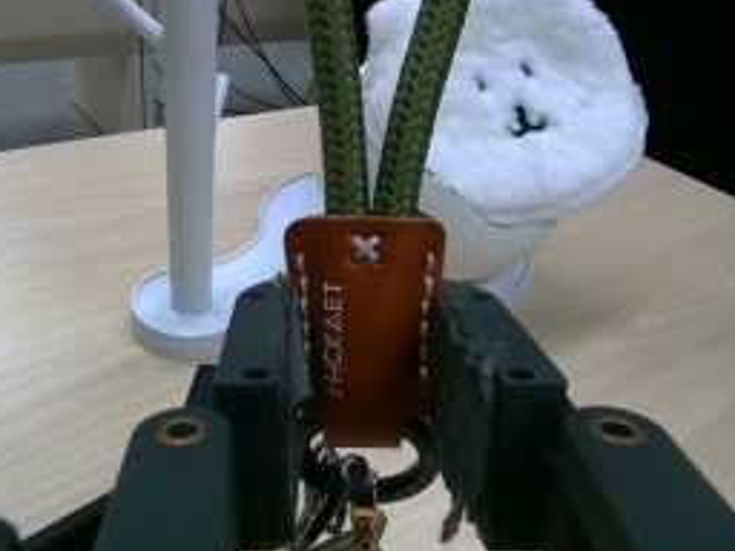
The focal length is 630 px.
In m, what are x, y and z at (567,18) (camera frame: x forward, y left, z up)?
(0.318, -0.097, 0.127)

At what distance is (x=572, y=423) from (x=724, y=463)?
0.271 m

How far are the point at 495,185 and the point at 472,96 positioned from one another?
0.153 ft

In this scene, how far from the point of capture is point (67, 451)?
23.3 cm

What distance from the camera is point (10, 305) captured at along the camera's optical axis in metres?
0.293

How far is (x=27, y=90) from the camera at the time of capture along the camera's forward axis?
1933 mm

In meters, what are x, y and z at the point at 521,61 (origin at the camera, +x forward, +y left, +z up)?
(0.316, -0.075, 0.105)

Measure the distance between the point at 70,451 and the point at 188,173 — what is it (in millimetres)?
121

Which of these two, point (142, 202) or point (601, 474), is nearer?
point (601, 474)

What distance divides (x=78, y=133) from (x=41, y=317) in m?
1.715

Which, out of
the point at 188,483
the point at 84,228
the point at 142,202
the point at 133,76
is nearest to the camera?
the point at 188,483

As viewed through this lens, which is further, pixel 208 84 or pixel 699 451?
pixel 699 451

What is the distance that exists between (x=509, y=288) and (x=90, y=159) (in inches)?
11.68

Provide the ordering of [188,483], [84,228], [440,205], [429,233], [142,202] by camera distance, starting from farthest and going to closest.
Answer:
[142,202], [84,228], [440,205], [429,233], [188,483]

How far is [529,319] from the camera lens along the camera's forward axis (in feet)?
1.179

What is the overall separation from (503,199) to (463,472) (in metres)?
0.219

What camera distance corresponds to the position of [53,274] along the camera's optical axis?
0.319 m

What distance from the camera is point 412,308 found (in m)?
0.098

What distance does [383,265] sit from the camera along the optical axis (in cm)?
9.6

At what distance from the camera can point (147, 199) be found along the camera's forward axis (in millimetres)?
396

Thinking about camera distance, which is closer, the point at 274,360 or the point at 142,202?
the point at 274,360

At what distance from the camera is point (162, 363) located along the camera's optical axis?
281 millimetres

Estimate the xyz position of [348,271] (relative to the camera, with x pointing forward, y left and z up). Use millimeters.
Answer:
(96, 3, 1)
